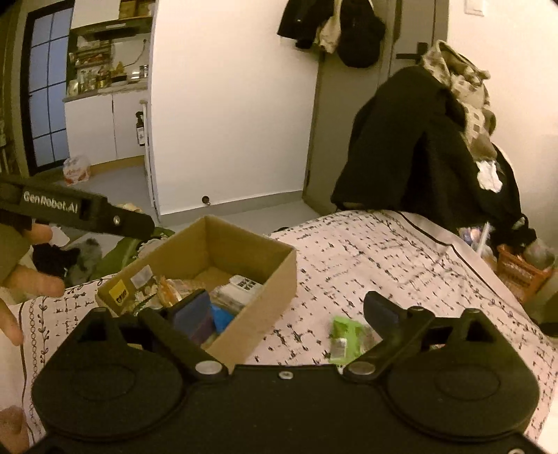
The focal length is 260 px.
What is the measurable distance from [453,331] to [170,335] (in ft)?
0.292

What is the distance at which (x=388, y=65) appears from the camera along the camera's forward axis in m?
0.944

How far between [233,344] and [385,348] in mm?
197

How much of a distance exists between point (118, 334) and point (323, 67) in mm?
1598

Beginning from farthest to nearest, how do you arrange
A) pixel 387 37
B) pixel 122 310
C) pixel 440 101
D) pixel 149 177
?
pixel 149 177 → pixel 387 37 → pixel 440 101 → pixel 122 310

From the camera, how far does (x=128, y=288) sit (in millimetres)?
268

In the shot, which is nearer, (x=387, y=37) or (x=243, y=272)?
(x=243, y=272)

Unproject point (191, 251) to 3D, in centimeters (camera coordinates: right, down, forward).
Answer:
(-14.0, 3.1, 36.7)

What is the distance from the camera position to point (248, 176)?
4.850 ft

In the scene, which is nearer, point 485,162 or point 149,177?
point 485,162

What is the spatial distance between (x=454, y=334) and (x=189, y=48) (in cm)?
134.9

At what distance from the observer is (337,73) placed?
122.7cm

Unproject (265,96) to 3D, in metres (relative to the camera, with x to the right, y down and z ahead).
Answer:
(-0.111, -0.722, 1.275)

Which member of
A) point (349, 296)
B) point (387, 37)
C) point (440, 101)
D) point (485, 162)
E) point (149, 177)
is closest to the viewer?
point (349, 296)

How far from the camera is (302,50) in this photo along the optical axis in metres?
1.212

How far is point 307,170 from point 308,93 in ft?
1.639

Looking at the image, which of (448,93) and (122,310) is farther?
(448,93)

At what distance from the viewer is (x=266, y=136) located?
4.603ft

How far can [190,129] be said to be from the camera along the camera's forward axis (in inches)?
45.88

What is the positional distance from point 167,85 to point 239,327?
3.924ft

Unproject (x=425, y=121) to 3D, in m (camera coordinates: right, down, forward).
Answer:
(0.278, -0.216, 0.432)

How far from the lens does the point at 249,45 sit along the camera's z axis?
107.6 centimetres

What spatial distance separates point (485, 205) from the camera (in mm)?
499
